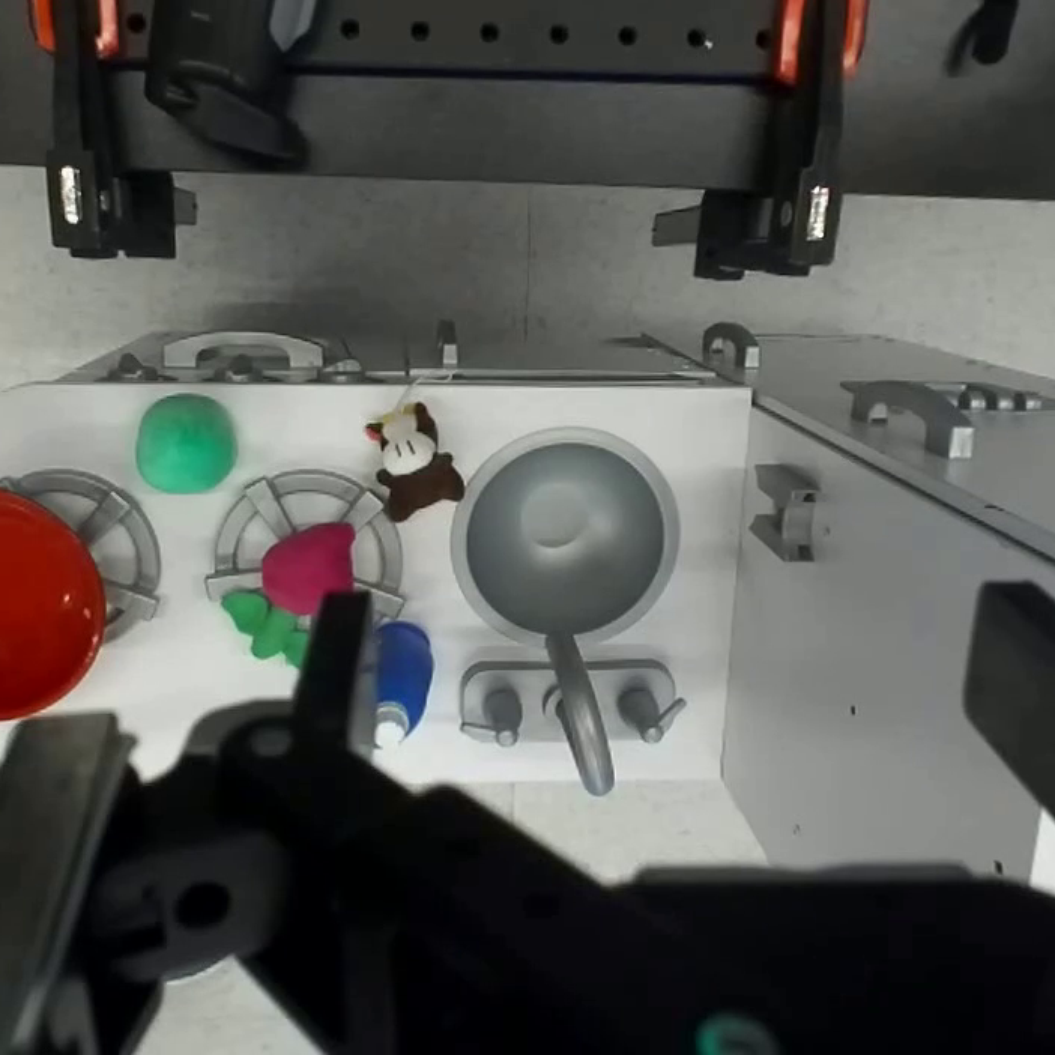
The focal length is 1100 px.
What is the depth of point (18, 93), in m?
0.683
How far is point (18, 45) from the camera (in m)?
0.675
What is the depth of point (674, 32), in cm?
66.5
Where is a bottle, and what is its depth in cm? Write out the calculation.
Pixel: (405, 675)
Edge pixels: (402, 740), (404, 623)
Size in pixels = √((404 − 402)² + (740 − 623)²) = 117 px
True size ≈ 8.3 cm
Distance from the camera = focal length × true size ÷ size in pixels = 1100 × 8.3 ÷ 117 = 78.0 cm
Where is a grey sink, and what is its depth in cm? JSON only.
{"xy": [567, 538], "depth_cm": 81.4}
